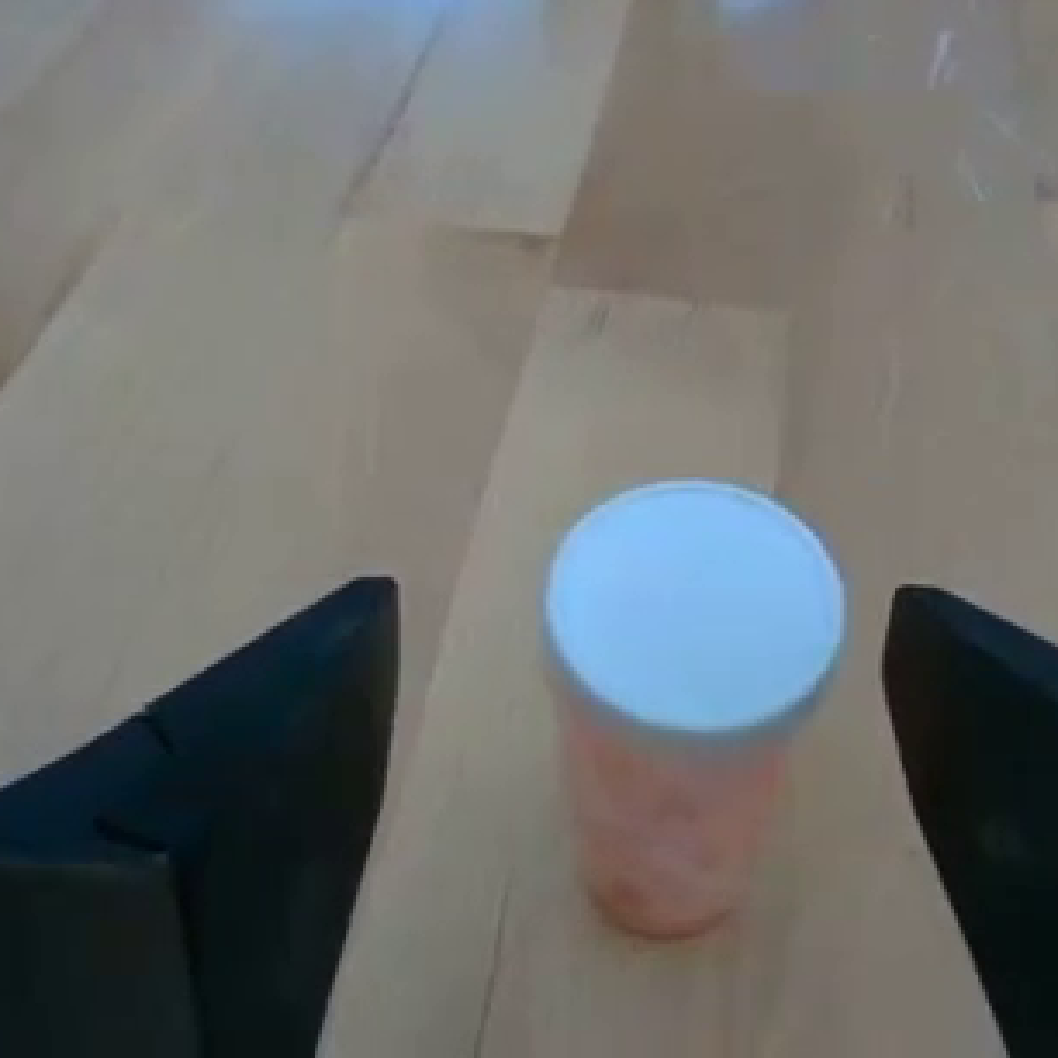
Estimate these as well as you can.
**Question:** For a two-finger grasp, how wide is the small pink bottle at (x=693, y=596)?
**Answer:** 2.3 centimeters.

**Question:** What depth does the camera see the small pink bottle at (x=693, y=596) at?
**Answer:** 10.1 centimeters.

